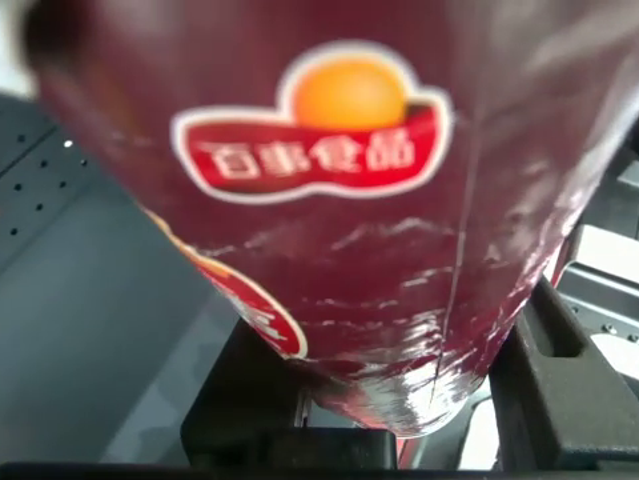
Between point <635, 254> and point <176, 62>, the one more in the foreground is point <176, 62>.
Between point <635, 147> and point <585, 374>, the one more in the foreground is point <585, 374>.
Between point <105, 134> and point <589, 254>, the one more in the foreground is point <105, 134>.
